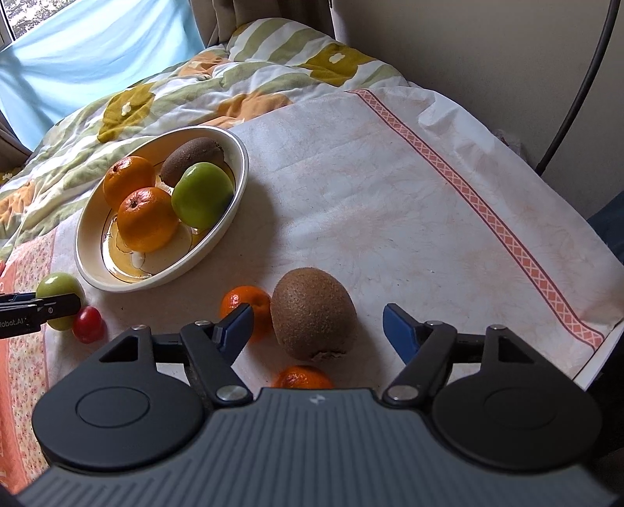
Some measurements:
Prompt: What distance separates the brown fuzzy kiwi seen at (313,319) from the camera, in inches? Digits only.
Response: 5.8

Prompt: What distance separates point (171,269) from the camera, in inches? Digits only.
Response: 7.3

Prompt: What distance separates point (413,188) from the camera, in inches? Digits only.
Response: 9.7

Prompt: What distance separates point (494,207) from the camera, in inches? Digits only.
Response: 8.8

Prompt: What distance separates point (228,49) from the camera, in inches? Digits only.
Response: 37.5

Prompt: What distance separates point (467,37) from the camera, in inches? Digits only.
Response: 22.4

